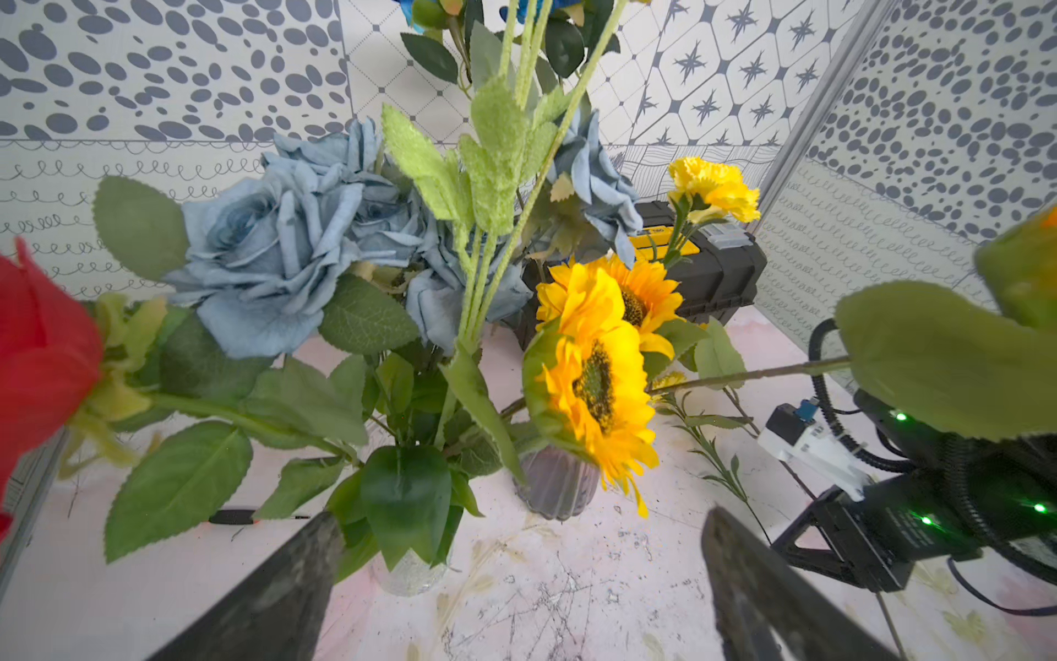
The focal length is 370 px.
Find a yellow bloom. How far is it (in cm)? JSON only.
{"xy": [710, 180], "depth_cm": 26.4}
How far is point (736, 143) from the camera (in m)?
0.697
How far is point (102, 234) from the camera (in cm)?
15.4
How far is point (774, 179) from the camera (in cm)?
78.2
